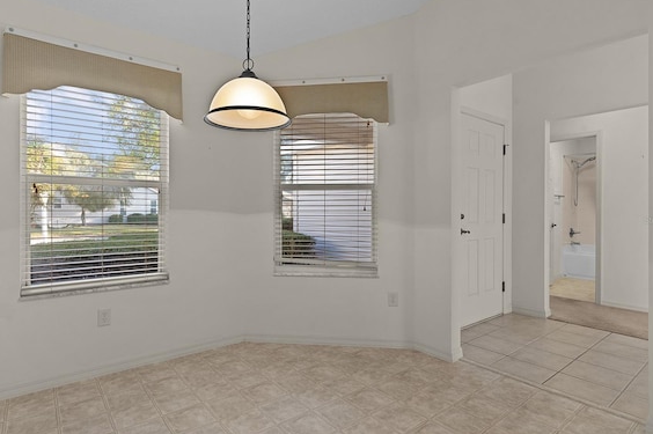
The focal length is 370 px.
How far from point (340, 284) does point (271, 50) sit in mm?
2220

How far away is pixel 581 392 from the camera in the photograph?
2458mm

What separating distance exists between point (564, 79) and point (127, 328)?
495 cm

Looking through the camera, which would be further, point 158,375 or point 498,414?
point 158,375

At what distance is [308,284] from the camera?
11.1ft

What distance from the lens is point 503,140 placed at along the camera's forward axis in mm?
4198

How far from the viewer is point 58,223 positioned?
2583 mm

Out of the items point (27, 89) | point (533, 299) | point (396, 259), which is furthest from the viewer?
point (533, 299)

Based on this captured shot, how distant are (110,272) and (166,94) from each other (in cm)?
150

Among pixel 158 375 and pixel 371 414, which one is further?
pixel 158 375

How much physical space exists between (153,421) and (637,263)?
522cm

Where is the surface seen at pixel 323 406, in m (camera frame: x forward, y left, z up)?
(2.27, 0.02, -1.18)

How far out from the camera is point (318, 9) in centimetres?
284

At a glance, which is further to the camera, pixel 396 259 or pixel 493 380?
pixel 396 259

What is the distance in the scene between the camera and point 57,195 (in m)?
2.58

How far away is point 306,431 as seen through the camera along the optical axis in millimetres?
2021

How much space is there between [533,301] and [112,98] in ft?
15.1

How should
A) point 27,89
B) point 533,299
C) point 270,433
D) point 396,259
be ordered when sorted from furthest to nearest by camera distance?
1. point 533,299
2. point 396,259
3. point 27,89
4. point 270,433

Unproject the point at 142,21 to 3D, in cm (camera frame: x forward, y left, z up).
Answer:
(276, 140, 149)

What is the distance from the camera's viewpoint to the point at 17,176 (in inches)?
94.6

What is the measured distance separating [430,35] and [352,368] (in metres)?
2.77

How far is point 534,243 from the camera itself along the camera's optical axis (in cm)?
419

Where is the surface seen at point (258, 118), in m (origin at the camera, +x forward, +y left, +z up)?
(2.20, 0.41, 0.59)
